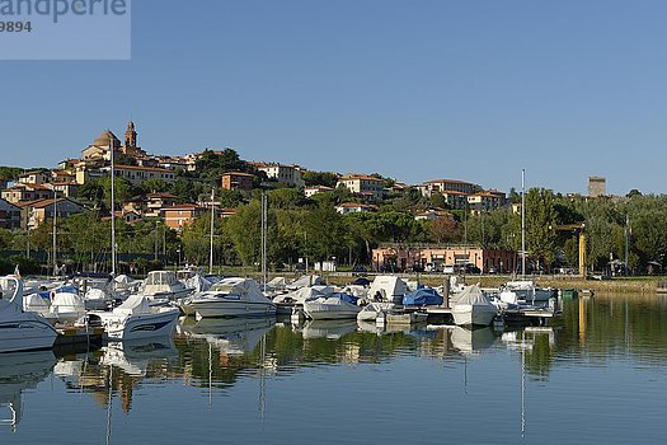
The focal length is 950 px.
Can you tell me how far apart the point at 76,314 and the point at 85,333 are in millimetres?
4323

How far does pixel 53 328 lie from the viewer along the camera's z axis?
107ft

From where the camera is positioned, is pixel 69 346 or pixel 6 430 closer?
pixel 6 430

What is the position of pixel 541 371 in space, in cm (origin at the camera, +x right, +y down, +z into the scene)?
(646, 463, 2965)

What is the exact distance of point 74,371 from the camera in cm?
2830

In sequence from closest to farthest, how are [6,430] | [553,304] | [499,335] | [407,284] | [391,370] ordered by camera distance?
[6,430] → [391,370] → [499,335] → [553,304] → [407,284]

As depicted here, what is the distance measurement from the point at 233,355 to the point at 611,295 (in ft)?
174

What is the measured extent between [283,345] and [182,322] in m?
12.1

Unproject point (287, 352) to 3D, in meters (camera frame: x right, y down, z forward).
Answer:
(-1.65, 4.70, 34.34)

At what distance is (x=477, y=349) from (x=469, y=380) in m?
8.74

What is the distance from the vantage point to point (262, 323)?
1881 inches

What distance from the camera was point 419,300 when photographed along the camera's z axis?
5177 cm

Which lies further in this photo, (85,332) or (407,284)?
(407,284)

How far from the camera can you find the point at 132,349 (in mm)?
34663

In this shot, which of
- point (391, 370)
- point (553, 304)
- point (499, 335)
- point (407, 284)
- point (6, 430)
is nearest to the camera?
point (6, 430)

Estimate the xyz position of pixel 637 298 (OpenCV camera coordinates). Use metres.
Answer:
(23.69, 5.90, 74.67)

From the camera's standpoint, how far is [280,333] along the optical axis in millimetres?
42328

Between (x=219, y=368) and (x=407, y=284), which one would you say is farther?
(x=407, y=284)

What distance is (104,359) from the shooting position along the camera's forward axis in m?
31.4

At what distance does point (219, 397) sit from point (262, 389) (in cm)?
169

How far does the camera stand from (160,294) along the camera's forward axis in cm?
5341

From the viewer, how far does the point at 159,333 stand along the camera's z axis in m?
37.1

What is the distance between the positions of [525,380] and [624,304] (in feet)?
134
